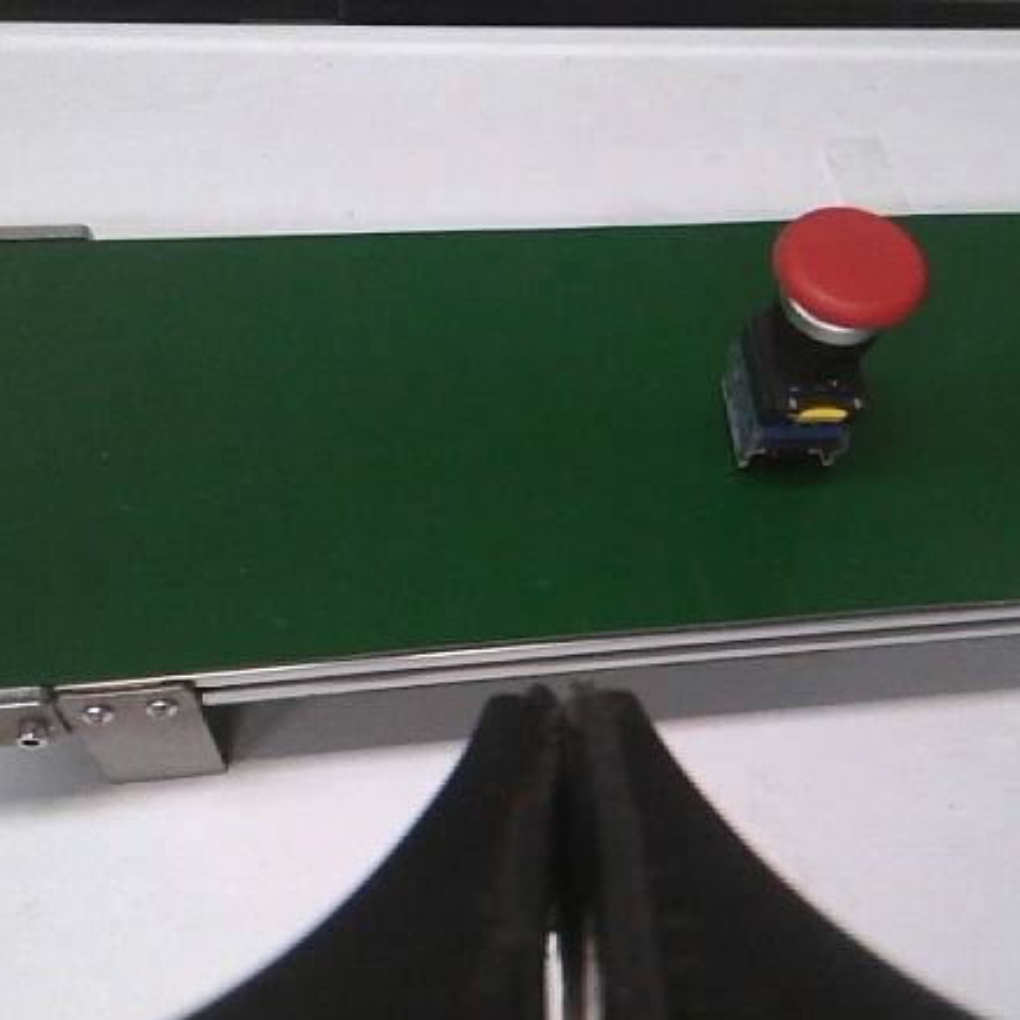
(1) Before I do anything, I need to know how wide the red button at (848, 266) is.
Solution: Roughly 3.6 centimetres.
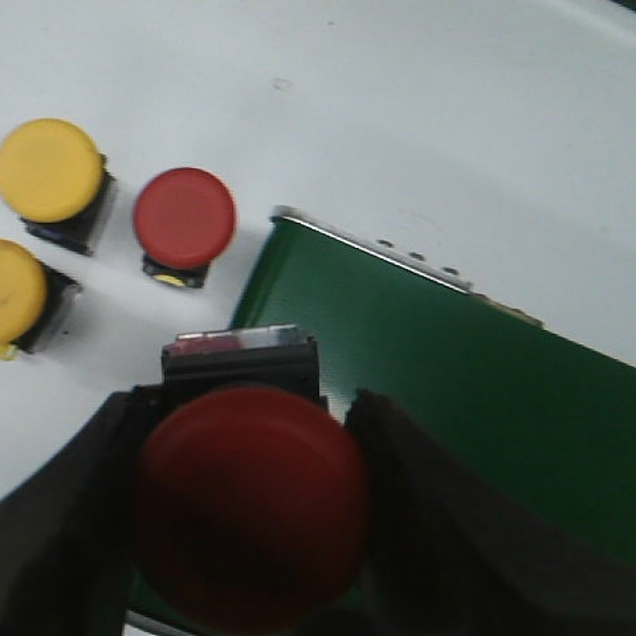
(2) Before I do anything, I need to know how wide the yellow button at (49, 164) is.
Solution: Roughly 3.7 centimetres.
